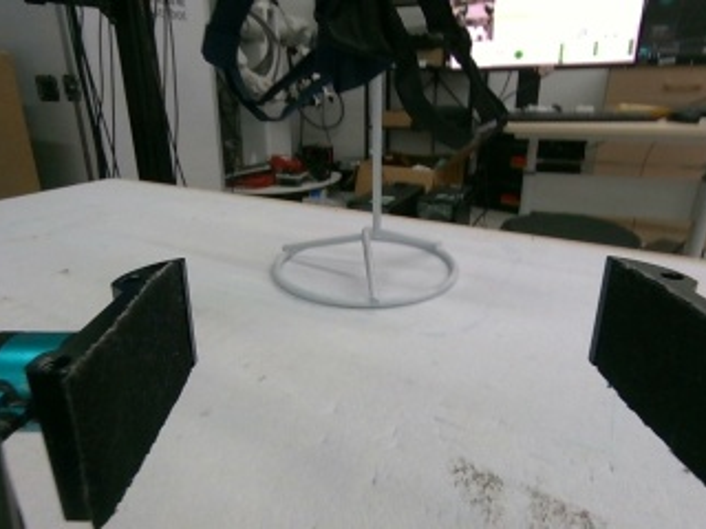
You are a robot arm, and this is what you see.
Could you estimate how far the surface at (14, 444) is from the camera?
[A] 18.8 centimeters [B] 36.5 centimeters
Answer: [A]
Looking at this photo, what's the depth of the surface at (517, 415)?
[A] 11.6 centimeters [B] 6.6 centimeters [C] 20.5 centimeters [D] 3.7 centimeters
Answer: [C]
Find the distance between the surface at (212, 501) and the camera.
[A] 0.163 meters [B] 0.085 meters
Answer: [A]
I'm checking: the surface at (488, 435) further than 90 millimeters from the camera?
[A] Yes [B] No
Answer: [A]
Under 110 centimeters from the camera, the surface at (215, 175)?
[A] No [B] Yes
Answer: [A]
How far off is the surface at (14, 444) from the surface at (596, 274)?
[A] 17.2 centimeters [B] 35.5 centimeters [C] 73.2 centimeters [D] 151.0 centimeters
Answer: [B]
